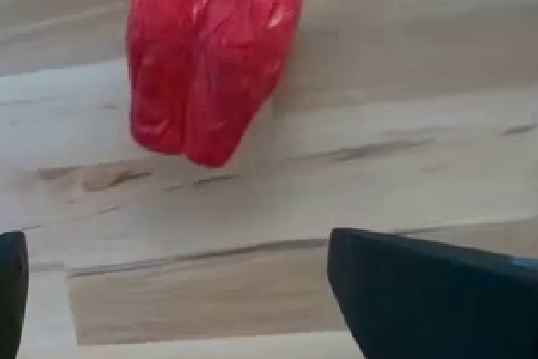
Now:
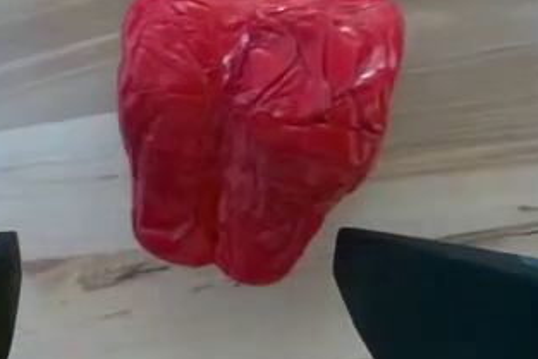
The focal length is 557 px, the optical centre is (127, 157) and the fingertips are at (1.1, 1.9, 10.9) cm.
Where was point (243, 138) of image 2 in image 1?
[203, 58]
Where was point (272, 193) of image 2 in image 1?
[219, 95]
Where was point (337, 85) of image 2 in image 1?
[257, 26]
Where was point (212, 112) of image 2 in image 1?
[185, 42]
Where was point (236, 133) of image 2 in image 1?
[199, 54]
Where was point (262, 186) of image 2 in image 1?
[213, 90]
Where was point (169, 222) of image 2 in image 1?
[154, 119]
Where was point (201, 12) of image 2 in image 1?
out of view
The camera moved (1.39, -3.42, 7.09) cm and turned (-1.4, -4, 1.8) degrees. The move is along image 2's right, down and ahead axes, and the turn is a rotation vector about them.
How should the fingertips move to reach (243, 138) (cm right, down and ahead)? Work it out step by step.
Same point in image 1: (203, 58)
Lens distortion: small
Without the rotation = (203, 58) rotated by (1.4, 4, -1.8) degrees = (240, 40)
Shift in y = 40 − 138 = -98 px
Pixels from centre = 40 − 157 = -117 px
Depth = (focal length × move down − pixels from centre × move ahead) ÷ shift = (557 × (-3.42) − (-117) × 7.09) ÷ (-98) = (-1904.94 − (-829.53)) ÷ (-98) = -1075.41 ÷ (-98) = 11.0 cm
Right of the camera = (x − centre x) × depth ÷ focal length = (243 − 127) × 11.0 ÷ 557 = 2.3 cm
Down from the camera = (y − centre y) × depth ÷ focal length = (138 − 157) × 11.0 ÷ 557 = -0.4 cm
Offset = (right, down, depth) − fingertips = (2.3, -0.4, 11.0) − (1.1, 1.9, 10.9) = (1.2, -2.3, 0.1) cm
Is that point where the fingertips would close? no
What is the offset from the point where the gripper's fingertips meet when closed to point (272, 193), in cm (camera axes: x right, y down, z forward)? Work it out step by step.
Same point in image 1: (219, 95)
Lens distortion: small
Without the rotation = (219, 95) rotated by (1.4, 4, -1.8) degrees = (258, 77)
Shift in y = 77 − 193 = -116 px
Pixels from centre = 77 − 157 = -80 px
Depth = (focal length × move down − pixels from centre × move ahead) ÷ shift = (557 × (-3.42) − (-80) × 7.09) ÷ (-116) = (-1904.94 − (-567.2)) ÷ (-116) = -1337.74 ÷ (-116) = 11.5 cm
Right of the camera = (x − centre x) × depth ÷ focal length = (272 − 127) × 11.5 ÷ 557 = 3.0 cm
Down from the camera = (y − centre y) × depth ÷ focal length = (193 − 157) × 11.5 ÷ 557 = 0.7 cm
Offset = (right, down, depth) − fingertips = (3.0, 0.7, 11.5) − (1.1, 1.9, 10.9) = (1.9, -1.2, 0.6) cm
Is that point where the fingertips would close? maybe
